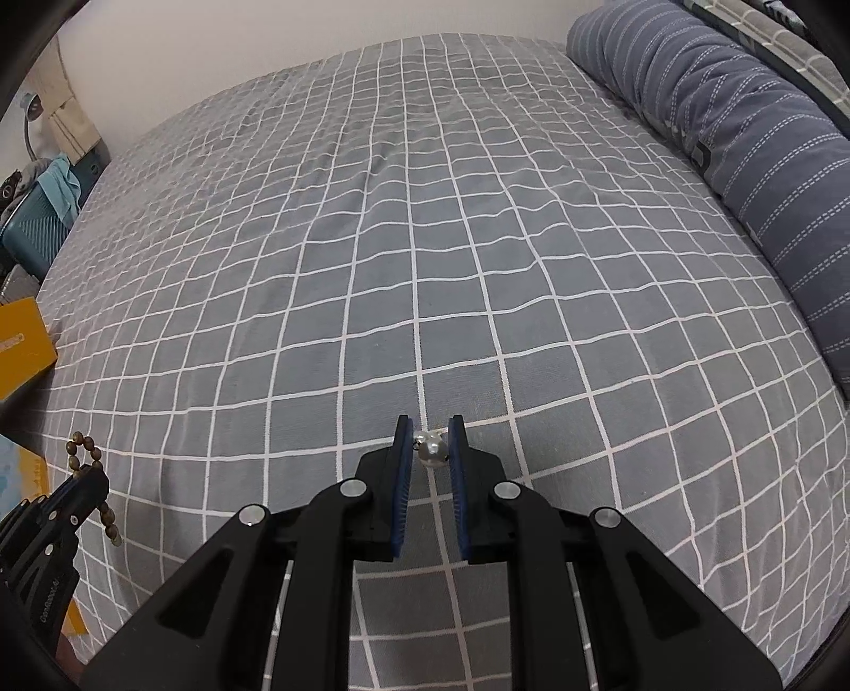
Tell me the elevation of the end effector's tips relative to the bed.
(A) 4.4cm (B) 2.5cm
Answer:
A
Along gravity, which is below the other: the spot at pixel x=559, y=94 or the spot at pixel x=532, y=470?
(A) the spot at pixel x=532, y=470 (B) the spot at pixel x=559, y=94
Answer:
A
